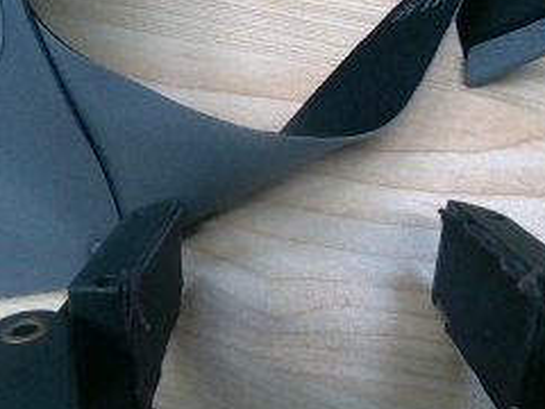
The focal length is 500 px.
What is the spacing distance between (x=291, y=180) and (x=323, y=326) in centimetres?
3.8

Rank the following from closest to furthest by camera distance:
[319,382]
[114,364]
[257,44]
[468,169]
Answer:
[114,364] → [319,382] → [468,169] → [257,44]

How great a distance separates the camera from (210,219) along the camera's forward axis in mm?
119

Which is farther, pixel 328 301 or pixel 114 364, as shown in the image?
pixel 328 301

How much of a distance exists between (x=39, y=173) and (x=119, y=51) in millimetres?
63

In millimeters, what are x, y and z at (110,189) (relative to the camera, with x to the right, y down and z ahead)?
(-34, -3, 101)

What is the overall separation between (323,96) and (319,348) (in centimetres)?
6.8

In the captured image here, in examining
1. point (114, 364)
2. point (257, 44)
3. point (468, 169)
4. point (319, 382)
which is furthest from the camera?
point (257, 44)

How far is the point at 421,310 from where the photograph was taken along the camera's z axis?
0.356 feet

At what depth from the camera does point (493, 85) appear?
0.14 meters

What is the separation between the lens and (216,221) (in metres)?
0.12

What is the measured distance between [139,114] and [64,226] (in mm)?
31

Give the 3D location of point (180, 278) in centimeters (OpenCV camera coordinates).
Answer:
(-1.8, 1.4, 9.3)

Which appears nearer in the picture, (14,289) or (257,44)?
(14,289)

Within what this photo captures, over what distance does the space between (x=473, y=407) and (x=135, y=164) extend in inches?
3.28

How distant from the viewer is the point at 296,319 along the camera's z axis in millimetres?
107

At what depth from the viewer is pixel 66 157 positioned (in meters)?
0.10

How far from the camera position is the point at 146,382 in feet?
0.23

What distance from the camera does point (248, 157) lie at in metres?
0.10

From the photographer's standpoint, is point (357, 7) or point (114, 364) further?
point (357, 7)

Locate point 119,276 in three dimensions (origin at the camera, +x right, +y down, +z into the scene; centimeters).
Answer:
(-2.1, 1.0, 6.6)

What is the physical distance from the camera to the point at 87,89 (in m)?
0.09

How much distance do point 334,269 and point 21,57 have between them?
76mm
